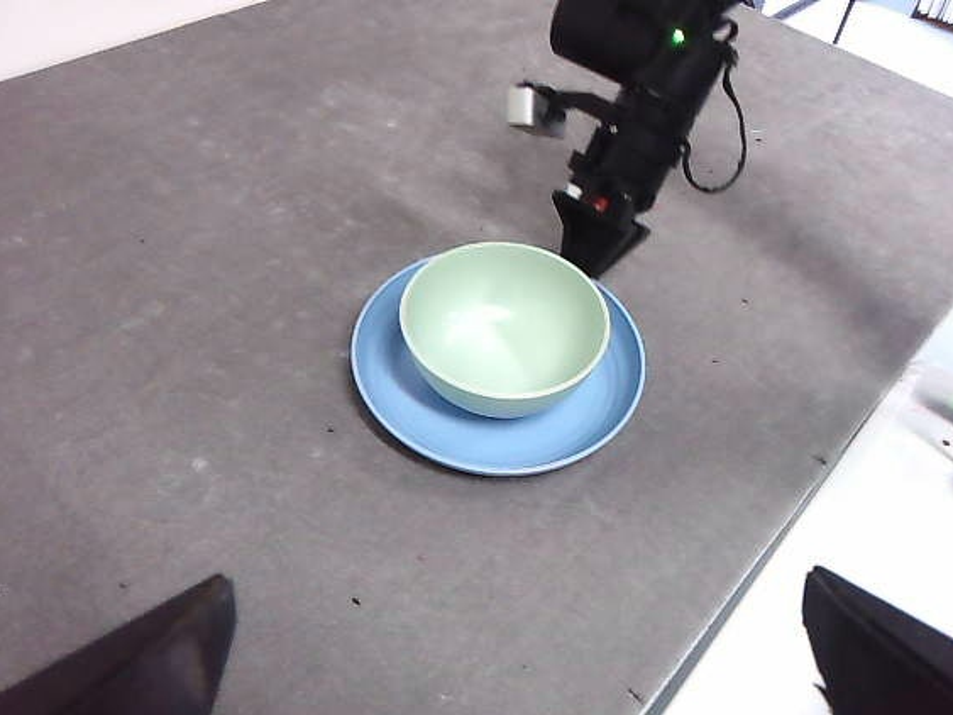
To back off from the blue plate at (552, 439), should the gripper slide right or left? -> Left.
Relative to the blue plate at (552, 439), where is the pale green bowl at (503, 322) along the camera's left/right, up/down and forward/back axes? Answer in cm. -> Left 3.4 cm; up 8.3 cm; forward 5.4 cm.
